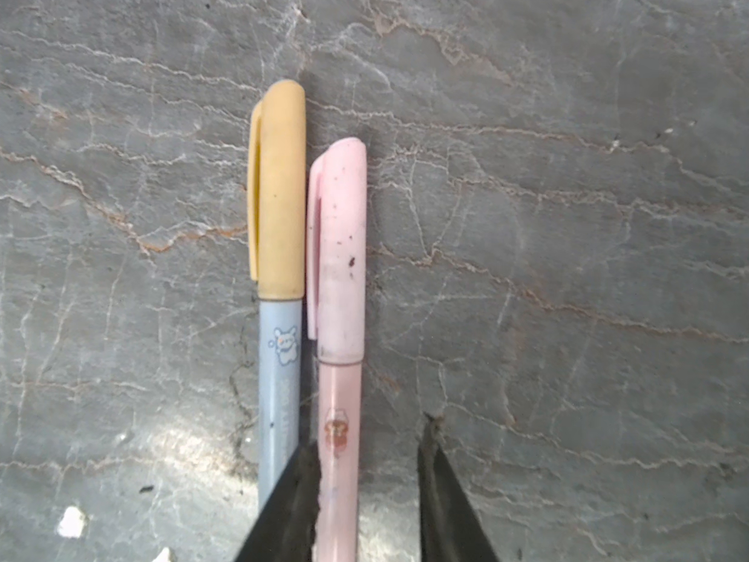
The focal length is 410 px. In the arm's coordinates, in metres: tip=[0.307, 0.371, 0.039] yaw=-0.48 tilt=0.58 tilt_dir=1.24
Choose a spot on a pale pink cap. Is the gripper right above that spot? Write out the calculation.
Pale pink cap: pixel (337, 249)
Where the gripper would land: (365, 440)
Offset right in the image: about -0.007 m
Offset up in the image: about 0.048 m
Image right, in the arm's axes = (cos(yaw), sin(yaw)) = (cos(-0.48), sin(-0.48)) = (0.887, -0.462)
Image up, in the arm's axes = (-sin(yaw), cos(yaw)) = (0.462, 0.887)
Move = offset right * image right + offset up * image up = -0.007 * (0.887, -0.462) + 0.048 * (0.462, 0.887) = (0.016, 0.046) m
New position = tip + move = (0.307, 0.371) + (0.016, 0.046) = (0.323, 0.417) m
Distance to move = sqrt(0.016^2 + 0.046^2) = 0.049 m
Lined up (within 0.02 m)? 0.049 >= 0.02, so no
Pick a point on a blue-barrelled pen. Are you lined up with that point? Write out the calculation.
Blue-barrelled pen: pixel (277, 387)
Where the gripper would land: (365, 440)
Offset right in the image: about -0.023 m
Offset up in the image: about 0.013 m
Image right, in the arm's axes = (cos(yaw), sin(yaw)) = (cos(-0.48), sin(-0.48)) = (0.887, -0.462)
Image up, in the arm's axes = (-sin(yaw), cos(yaw)) = (0.462, 0.887)
Move = offset right * image right + offset up * image up = -0.023 * (0.887, -0.462) + 0.013 * (0.462, 0.887) = (-0.014, 0.022) m
New position = tip + move = (0.307, 0.371) + (-0.014, 0.022) = (0.293, 0.393) m
Distance to move = sqrt((-0.014)^2 + 0.022^2) = 0.026 m
Lined up (within 0.02 m)? 0.026 >= 0.02, so no
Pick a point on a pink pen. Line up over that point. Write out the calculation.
Pink pen: pixel (337, 419)
Where the gripper would land: (365, 440)
Offset right in the image: about -0.007 m
Offset up in the image: about 0.005 m
Image right, in the arm's axes = (cos(yaw), sin(yaw)) = (cos(-0.48), sin(-0.48)) = (0.887, -0.462)
Image up, in the arm's axes = (-sin(yaw), cos(yaw)) = (0.462, 0.887)
Move = offset right * image right + offset up * image up = -0.007 * (0.887, -0.462) + 0.005 * (0.462, 0.887) = (-0.004, 0.008) m
New position = tip + move = (0.307, 0.371) + (-0.004, 0.008) = (0.303, 0.379) m
Distance to move = sqrt((-0.004)^2 + 0.008^2) = 0.009 m
Already lined up (within 0.02 m)? 0.009 < 0.02, so yes
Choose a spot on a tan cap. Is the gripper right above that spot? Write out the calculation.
Tan cap: pixel (280, 192)
Where the gripper would land: (365, 440)
Offset right in the image: about -0.024 m
Offset up in the image: about 0.063 m
Image right, in the arm's axes = (cos(yaw), sin(yaw)) = (cos(-0.48), sin(-0.48)) = (0.887, -0.462)
Image up, in the arm's axes = (-sin(yaw), cos(yaw)) = (0.462, 0.887)
Move = offset right * image right + offset up * image up = -0.024 * (0.887, -0.462) + 0.063 * (0.462, 0.887) = (0.008, 0.067) m
New position = tip + move = (0.307, 0.371) + (0.008, 0.067) = (0.315, 0.438) m
Distance to move = sqrt(0.008^2 + 0.067^2) = 0.067 m
Lined up (within 0.02 m)? 0.067 >= 0.02, so no
